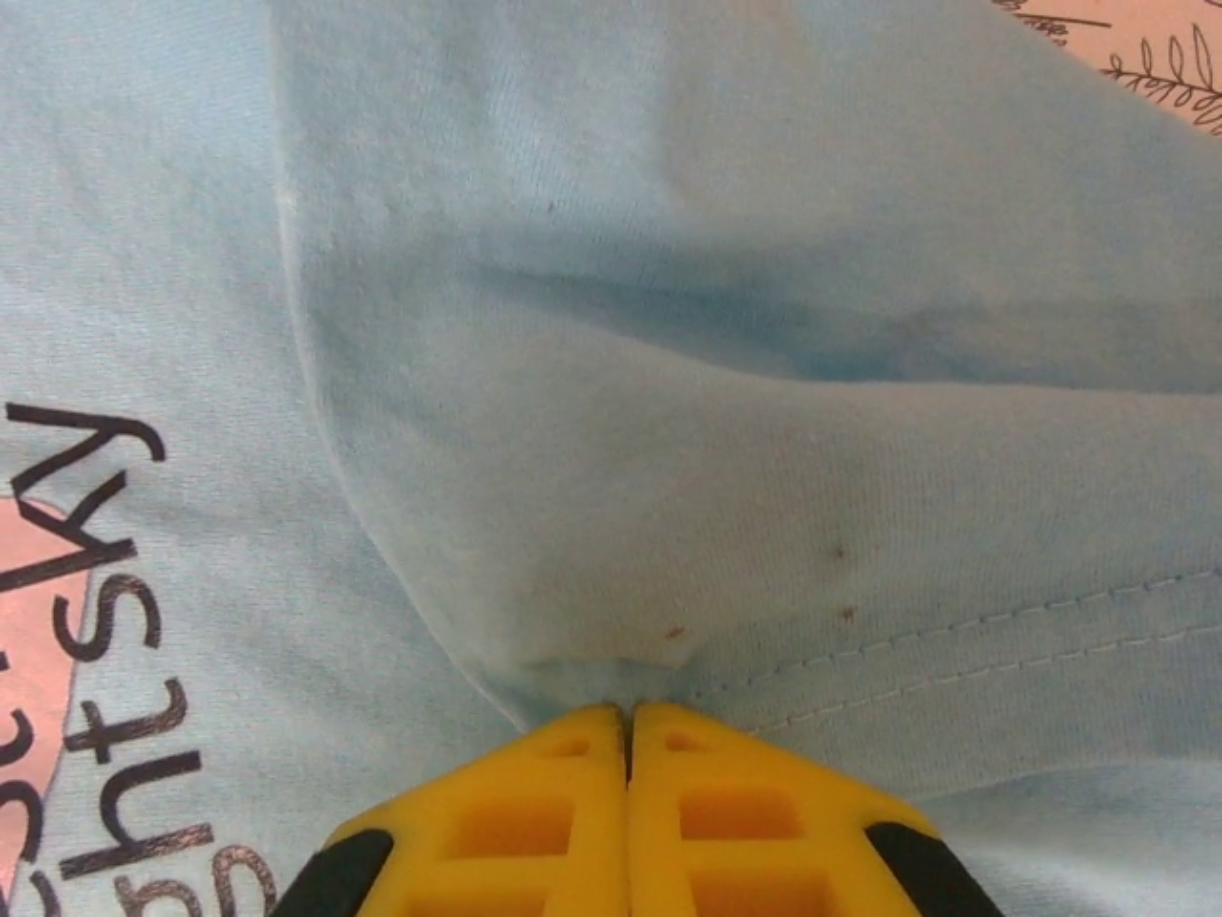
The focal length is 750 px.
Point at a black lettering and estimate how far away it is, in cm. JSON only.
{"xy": [100, 736], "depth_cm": 9.2}
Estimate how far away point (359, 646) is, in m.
0.100
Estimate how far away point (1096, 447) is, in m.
0.102
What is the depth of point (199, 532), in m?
0.097
